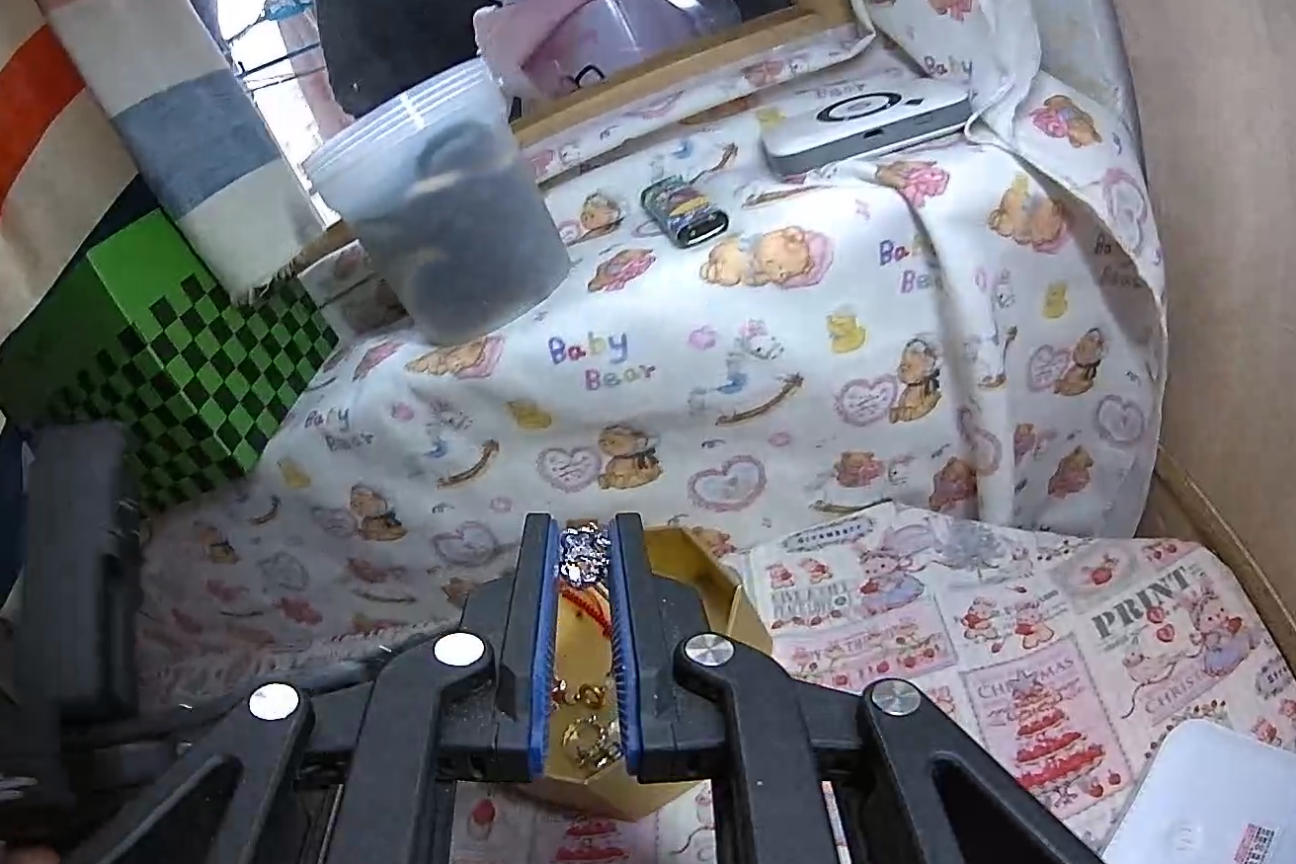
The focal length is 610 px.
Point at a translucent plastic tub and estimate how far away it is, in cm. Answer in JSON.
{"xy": [431, 179], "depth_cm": 22.0}
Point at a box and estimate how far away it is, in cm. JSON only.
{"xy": [611, 794], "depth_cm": 16.8}
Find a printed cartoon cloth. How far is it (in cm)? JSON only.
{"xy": [1067, 651], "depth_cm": 15.7}
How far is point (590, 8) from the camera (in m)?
0.34
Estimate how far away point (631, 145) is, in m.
0.30
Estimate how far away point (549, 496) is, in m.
0.27
